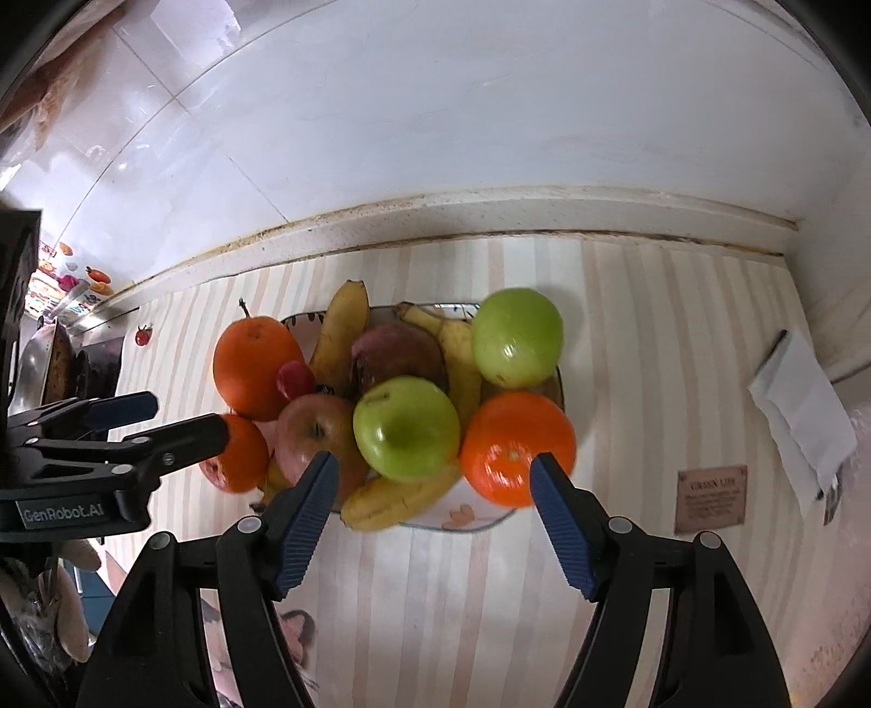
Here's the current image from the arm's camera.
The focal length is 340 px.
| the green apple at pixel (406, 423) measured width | 0.053 m |
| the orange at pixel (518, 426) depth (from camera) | 0.162 m |
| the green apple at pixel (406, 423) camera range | 0.161 m |
